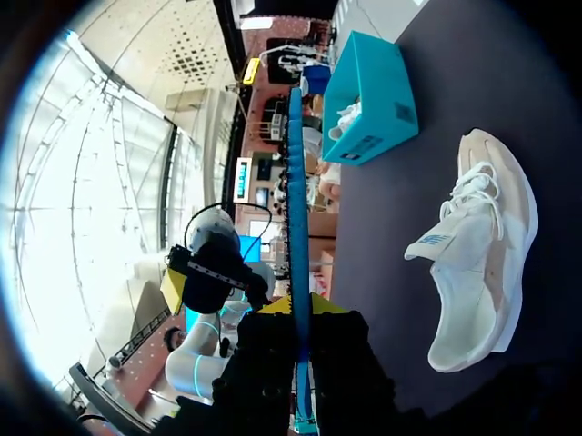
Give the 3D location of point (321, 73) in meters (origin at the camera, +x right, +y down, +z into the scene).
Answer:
(0.324, -2.732, 2.682)

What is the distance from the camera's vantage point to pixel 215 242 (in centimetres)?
25.5

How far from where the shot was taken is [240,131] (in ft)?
22.094

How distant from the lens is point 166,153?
494.0 centimetres

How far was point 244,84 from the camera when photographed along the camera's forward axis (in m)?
5.518

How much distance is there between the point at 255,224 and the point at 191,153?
356.9cm

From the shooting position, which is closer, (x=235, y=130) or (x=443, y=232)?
(x=443, y=232)

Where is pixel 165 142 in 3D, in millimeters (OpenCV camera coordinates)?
(-4616, -2713, 4729)

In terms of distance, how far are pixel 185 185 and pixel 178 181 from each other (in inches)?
13.42

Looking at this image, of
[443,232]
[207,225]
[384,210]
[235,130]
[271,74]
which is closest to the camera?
[443,232]

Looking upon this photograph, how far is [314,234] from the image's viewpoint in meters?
3.095

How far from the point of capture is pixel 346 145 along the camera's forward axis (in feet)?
1.554

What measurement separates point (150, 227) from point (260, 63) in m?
6.198

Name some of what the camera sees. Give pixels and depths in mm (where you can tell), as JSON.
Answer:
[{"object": "shoe", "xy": [482, 242]}, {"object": "insole", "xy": [297, 209]}, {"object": "teal box", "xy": [367, 100], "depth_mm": 298}]

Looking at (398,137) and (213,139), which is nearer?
(398,137)

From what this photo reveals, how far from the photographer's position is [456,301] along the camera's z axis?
158 mm

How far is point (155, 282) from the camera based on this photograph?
4.264 metres

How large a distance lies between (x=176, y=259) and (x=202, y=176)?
632.5 cm
